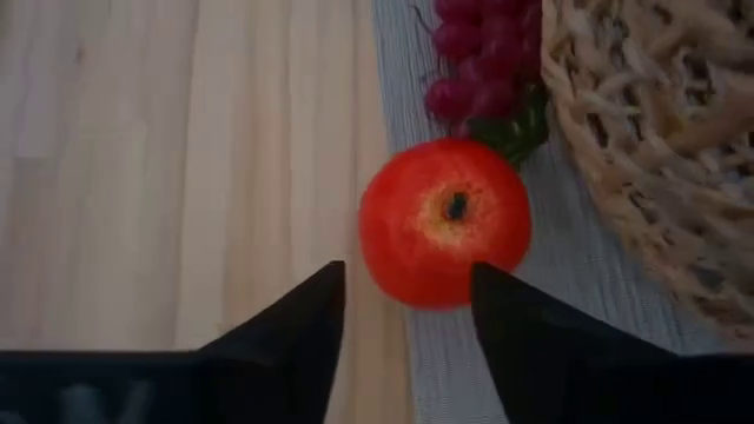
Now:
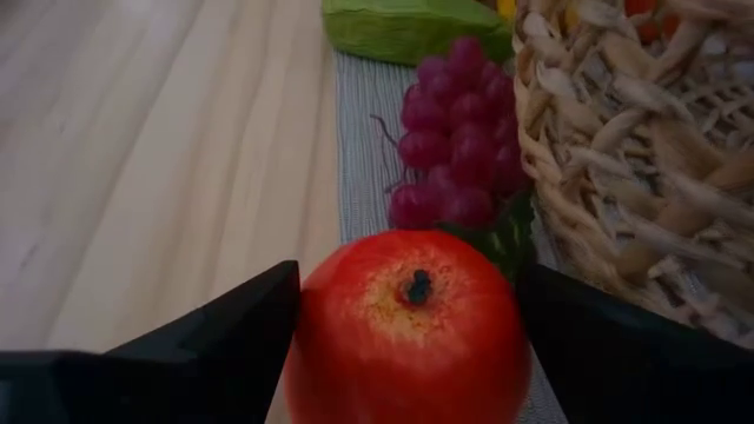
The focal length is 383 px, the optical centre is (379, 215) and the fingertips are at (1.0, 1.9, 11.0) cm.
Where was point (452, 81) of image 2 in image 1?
out of view
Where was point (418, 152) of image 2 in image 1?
[451, 44]
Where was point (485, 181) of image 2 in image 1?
[509, 74]
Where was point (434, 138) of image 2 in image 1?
[465, 30]
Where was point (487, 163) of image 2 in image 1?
[511, 56]
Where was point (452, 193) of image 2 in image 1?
[480, 86]
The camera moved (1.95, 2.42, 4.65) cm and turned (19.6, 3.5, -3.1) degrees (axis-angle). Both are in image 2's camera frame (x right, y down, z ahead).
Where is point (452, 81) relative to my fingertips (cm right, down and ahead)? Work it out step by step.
Match in image 1: out of view, so can't triangulate
Estimated depth: about 15.1 cm
Right of the camera = (x - centre x) * depth / focal length = (452 - 379) * 15.1 / 383 = 2.9 cm
Down from the camera = (y - centre y) * depth / focal length = (81 - 215) * 15.1 / 383 = -5.3 cm
From the fingertips = (right, down, depth) - fingertips = (2.9, -5.3, 15.1) - (1.0, 1.9, 11.0) = (1.9, -7.2, 4.1) cm
Between the fingers? no
